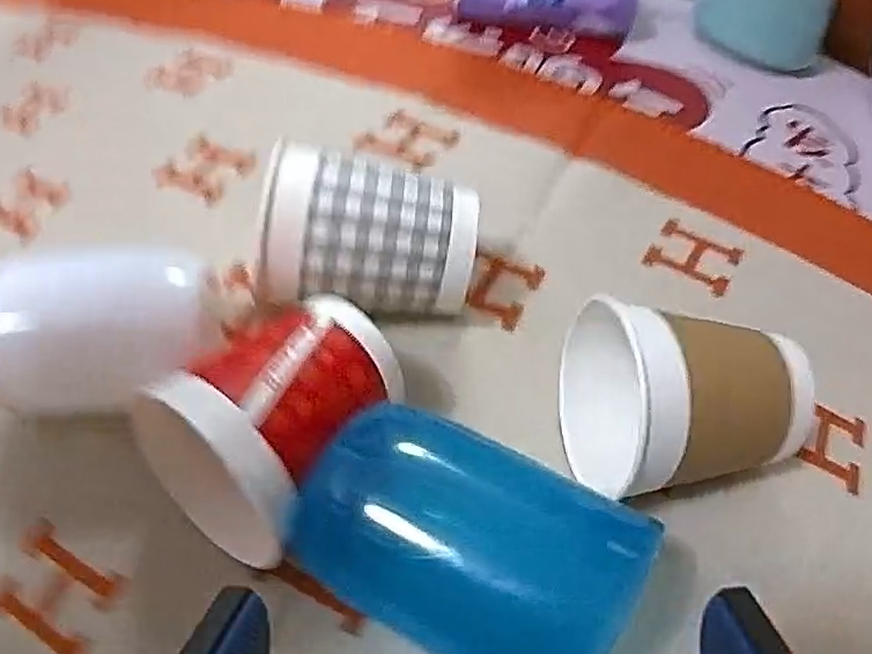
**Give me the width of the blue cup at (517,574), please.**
6.4 cm

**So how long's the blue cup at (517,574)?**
10.2 cm

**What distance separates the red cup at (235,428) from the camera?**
19.4 cm

